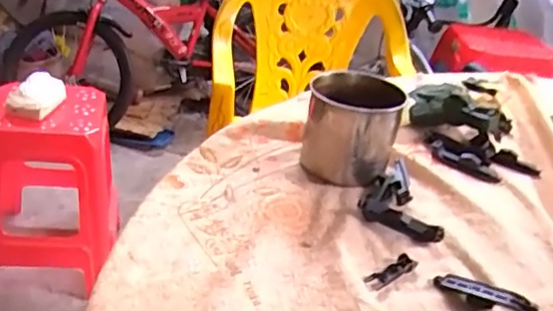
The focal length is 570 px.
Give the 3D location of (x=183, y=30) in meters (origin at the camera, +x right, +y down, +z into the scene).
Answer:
(-0.360, -0.479, 2.168)

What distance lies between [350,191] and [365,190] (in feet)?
0.062

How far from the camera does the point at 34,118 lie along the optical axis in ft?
3.940

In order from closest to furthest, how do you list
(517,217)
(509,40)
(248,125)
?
(517,217)
(248,125)
(509,40)

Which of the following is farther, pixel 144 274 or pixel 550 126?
pixel 550 126

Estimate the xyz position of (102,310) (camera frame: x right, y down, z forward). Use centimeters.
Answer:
(-12.8, 11.4, 39.9)

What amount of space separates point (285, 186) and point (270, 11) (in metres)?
1.132

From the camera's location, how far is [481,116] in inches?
27.09

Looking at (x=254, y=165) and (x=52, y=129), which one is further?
(x=52, y=129)

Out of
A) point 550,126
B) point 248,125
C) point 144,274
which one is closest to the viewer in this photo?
point 144,274

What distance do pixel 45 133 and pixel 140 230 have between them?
816 millimetres

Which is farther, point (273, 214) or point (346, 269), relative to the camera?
point (273, 214)

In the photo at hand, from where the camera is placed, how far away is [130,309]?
0.407 meters

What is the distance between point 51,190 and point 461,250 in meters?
1.386

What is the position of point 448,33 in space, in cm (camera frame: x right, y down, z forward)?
(53.3, -38.7, 196.0)

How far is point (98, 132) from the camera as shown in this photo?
1.244 metres

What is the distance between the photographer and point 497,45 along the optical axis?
196.0 cm

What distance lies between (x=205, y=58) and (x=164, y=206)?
1.770 m

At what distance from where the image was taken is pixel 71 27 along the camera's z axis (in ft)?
6.610

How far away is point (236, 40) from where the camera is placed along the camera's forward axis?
217.8 cm

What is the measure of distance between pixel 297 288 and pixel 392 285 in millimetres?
80

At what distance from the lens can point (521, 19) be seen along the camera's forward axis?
2.593 metres

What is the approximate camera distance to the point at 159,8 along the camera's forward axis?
2.112 meters
